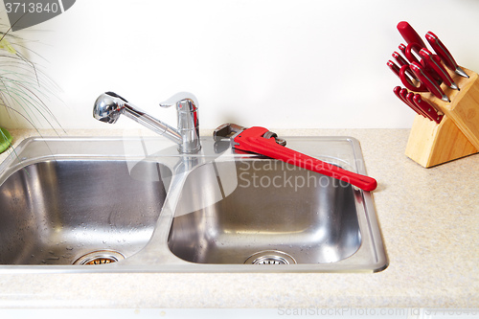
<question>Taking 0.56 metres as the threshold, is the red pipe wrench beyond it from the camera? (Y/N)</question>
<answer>Y.</answer>
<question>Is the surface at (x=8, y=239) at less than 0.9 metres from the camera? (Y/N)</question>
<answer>N.</answer>
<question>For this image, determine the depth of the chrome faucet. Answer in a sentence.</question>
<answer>I'd estimate 1.39 metres.</answer>
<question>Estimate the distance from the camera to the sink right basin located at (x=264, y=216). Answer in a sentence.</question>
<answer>It's 1.48 metres away.</answer>
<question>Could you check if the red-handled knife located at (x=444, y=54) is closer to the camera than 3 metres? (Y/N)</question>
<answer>Y.</answer>
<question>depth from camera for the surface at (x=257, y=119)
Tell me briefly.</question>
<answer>Roughly 1.54 metres.</answer>
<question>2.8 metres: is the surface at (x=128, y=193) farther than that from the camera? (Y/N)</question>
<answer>N.</answer>
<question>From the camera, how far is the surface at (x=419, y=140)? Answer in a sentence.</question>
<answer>I'd say 1.38 metres.</answer>
